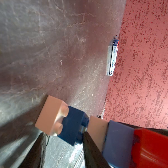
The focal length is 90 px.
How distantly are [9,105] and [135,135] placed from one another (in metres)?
0.099

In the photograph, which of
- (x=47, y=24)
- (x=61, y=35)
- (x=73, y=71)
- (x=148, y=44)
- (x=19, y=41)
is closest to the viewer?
(x=19, y=41)

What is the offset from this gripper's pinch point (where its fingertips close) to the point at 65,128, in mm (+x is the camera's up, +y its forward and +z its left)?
(8, 0, -2)

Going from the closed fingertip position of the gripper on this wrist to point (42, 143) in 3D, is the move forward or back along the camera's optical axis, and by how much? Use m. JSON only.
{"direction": "back", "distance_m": 0.017}

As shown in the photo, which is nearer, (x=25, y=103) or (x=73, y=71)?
(x=25, y=103)

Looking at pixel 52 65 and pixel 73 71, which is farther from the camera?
pixel 73 71

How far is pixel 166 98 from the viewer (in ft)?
2.176

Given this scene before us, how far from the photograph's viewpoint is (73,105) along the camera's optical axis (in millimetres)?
173

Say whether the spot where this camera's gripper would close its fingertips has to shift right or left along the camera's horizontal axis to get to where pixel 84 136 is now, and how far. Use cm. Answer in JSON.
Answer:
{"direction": "right", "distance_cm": 2.0}

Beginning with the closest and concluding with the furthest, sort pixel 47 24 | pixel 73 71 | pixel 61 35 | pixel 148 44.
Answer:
pixel 47 24 < pixel 61 35 < pixel 73 71 < pixel 148 44

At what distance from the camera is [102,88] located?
1.551 ft

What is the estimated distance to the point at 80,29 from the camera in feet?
0.441

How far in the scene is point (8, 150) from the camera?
6.3cm

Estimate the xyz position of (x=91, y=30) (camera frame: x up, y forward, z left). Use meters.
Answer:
(0.091, 0.178, -0.012)

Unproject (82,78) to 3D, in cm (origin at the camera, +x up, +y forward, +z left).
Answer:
(1.0, 18.9, 0.4)

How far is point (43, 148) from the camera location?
0.078 metres

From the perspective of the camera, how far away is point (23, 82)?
6.4 centimetres

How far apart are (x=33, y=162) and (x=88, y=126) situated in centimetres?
6.4

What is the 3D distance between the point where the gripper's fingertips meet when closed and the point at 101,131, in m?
0.040

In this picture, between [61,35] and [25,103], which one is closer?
[25,103]

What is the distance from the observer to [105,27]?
0.271 metres

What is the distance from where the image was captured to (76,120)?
3.79 inches

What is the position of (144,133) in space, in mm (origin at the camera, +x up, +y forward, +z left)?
(-32, 77, -41)

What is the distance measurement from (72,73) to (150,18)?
670 millimetres

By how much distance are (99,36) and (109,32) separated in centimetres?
12.1

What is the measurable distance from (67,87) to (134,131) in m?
0.086

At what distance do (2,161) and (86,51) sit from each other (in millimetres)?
172
